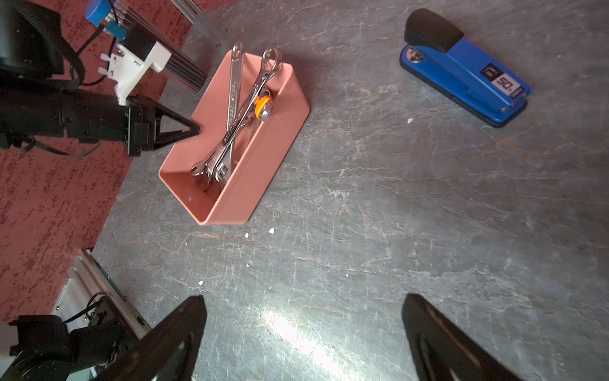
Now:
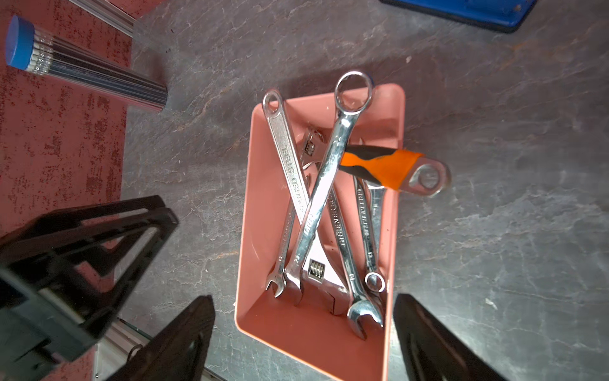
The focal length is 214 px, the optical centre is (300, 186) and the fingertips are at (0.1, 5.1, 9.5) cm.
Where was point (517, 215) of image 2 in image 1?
[461, 284]
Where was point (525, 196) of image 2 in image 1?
[472, 270]
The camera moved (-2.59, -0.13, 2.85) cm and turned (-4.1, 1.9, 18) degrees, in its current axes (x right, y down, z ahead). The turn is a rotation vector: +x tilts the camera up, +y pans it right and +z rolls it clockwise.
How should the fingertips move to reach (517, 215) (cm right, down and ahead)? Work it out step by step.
Match in image 1: (461, 284)
Lens distortion: small
Without the rotation = (461, 284) rotated by (4.1, -1.9, -18) degrees = (466, 214)
Disparity in x = 466 - 517 = -51 px
Pixels from centre = 466 - 300 = 166 px
Depth = (focal length * move right - pixels from centre * move ahead) / disparity = (214 * (-2.59) - 166 * 2.85) / (-51) = (-554.26 - 473.1) / (-51) = -1027.36 / (-51) = 20.1 cm
Right of the camera: about 20.5 cm
Down from the camera: about 2.5 cm
From the fingertips = (right, down, depth) - fingertips = (20.5, 2.5, 20.1) - (0.1, 5.1, 9.5) = (20.4, -2.6, 10.6) cm
Between the fingers? no
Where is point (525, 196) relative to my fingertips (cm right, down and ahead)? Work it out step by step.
Match in image 1: (472, 270)
Lens distortion: small
Without the rotation = (472, 270) rotated by (4.1, -1.9, -18) degrees = (472, 198)
Disparity in x = 472 - 525 = -53 px
Pixels from centre = 472 - 300 = 172 px
Depth = (focal length * move right - pixels from centre * move ahead) / disparity = (214 * (-2.59) - 172 * 2.85) / (-53) = (-554.26 - 490.2) / (-53) = -1044.46 / (-53) = 19.7 cm
Right of the camera = (x - centre x) * depth / focal length = (525 - 300) * 19.7 / 214 = 20.7 cm
Down from the camera = (y - centre y) * depth / focal length = (196 - 186) * 19.7 / 214 = 0.9 cm
From the fingertips = (right, down, depth) - fingertips = (20.7, 0.9, 19.7) - (0.1, 5.1, 9.5) = (20.6, -4.2, 10.2) cm
Between the fingers? no
